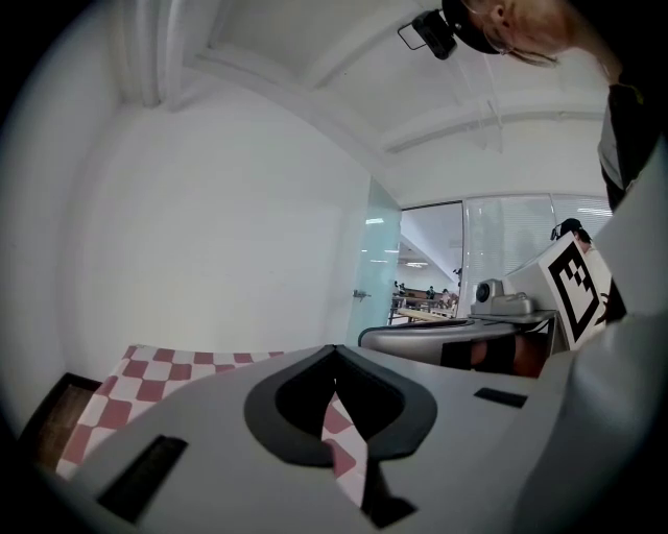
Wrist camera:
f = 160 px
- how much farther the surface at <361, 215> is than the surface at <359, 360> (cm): 159
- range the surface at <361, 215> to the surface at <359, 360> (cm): 174
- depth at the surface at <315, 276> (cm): 137
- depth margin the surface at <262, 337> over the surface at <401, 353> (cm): 100
